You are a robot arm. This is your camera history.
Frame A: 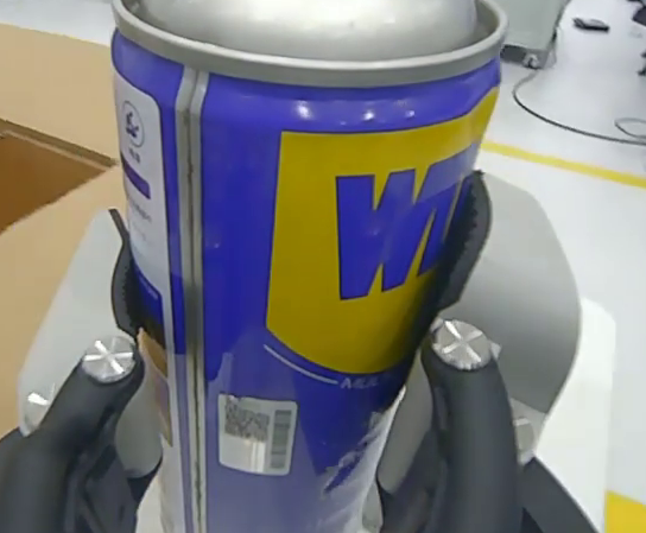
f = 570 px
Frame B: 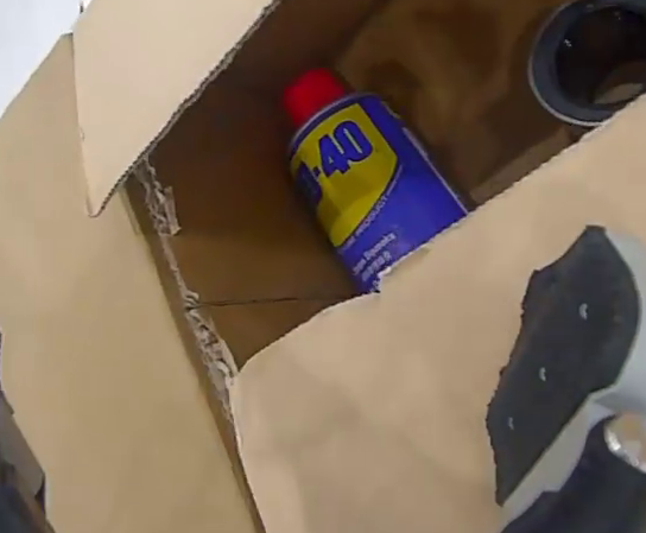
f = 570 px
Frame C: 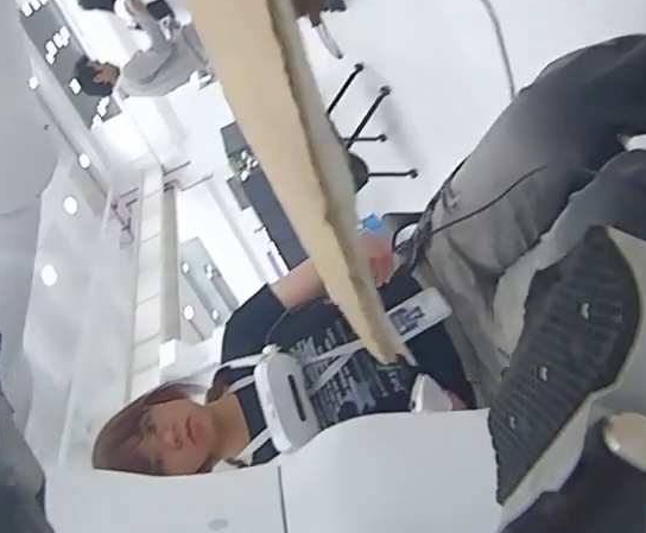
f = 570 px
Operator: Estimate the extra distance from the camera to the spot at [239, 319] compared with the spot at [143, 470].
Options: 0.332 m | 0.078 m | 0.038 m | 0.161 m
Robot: 0.161 m
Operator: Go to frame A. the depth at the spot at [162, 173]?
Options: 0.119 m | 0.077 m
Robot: 0.077 m
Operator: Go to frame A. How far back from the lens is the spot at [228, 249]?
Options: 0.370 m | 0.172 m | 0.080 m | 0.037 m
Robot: 0.080 m
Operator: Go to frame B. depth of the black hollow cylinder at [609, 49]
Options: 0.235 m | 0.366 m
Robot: 0.235 m
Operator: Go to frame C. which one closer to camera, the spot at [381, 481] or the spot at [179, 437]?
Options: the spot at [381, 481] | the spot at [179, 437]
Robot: the spot at [381, 481]
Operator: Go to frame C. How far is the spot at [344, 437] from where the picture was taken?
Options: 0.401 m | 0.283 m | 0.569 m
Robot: 0.401 m
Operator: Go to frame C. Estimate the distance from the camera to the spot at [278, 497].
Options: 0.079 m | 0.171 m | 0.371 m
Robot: 0.371 m
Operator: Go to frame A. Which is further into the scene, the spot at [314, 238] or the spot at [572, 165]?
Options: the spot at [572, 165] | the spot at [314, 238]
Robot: the spot at [572, 165]
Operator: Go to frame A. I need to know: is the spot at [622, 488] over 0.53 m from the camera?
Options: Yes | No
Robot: Yes
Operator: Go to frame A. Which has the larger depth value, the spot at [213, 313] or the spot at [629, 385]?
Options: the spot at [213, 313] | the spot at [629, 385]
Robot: the spot at [629, 385]
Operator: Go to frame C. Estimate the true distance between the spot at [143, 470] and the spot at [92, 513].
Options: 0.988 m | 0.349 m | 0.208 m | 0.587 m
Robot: 0.587 m
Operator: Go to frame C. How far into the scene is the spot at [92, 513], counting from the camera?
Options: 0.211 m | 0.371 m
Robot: 0.371 m
